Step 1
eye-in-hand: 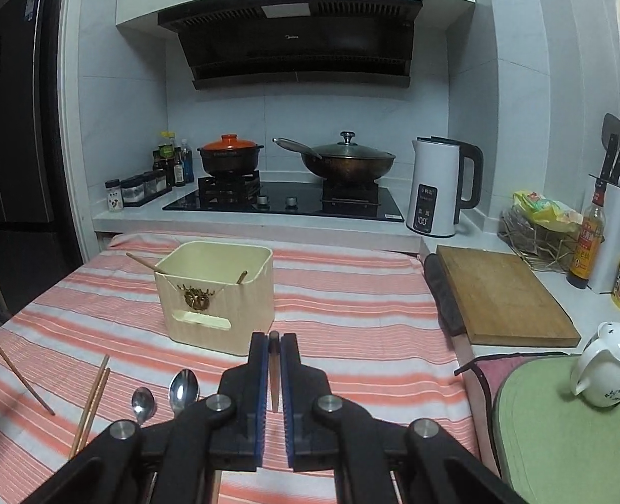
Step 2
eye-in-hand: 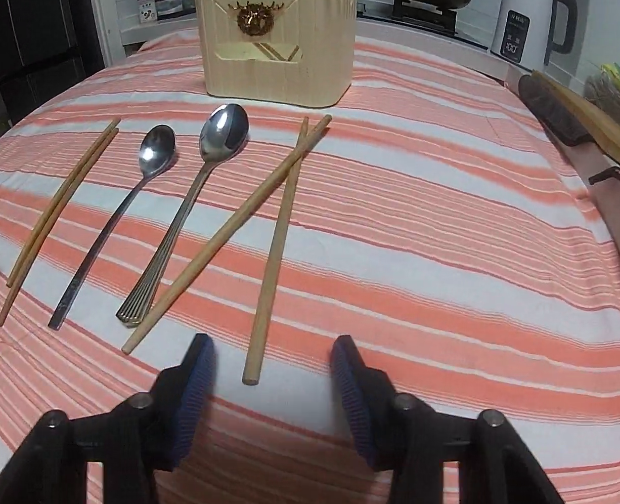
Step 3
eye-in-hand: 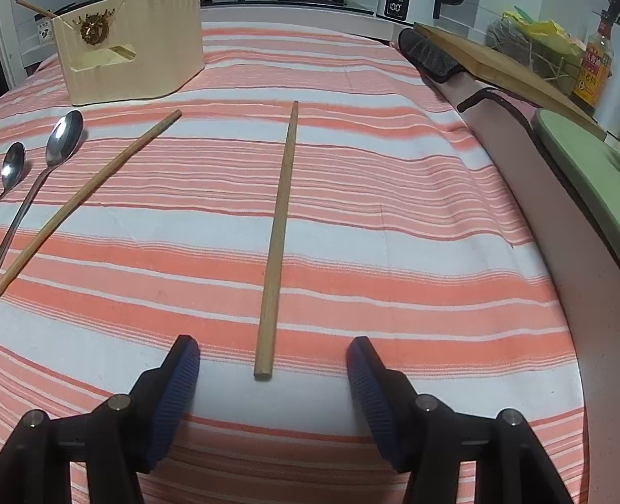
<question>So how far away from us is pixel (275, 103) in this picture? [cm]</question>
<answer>approximately 26.7 centimetres</answer>
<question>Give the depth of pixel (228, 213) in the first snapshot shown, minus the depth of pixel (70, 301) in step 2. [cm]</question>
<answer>75.5 centimetres</answer>
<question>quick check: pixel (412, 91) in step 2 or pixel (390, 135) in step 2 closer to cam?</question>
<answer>pixel (390, 135) in step 2</answer>
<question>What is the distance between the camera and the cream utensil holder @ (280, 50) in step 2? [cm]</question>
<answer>approximately 26.2 centimetres</answer>
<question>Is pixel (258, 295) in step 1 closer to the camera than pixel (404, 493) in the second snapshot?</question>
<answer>no</answer>
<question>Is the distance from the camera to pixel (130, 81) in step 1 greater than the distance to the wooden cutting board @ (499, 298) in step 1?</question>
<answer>yes</answer>
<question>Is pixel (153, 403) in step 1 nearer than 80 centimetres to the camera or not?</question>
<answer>yes</answer>
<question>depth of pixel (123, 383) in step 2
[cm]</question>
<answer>approximately 11.2 centimetres</answer>
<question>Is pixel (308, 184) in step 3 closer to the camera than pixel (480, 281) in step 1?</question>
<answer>yes</answer>
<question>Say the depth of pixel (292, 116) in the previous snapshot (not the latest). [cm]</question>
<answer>approximately 28.7 centimetres</answer>
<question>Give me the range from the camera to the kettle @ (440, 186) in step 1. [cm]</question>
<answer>approximately 71.0 centimetres</answer>
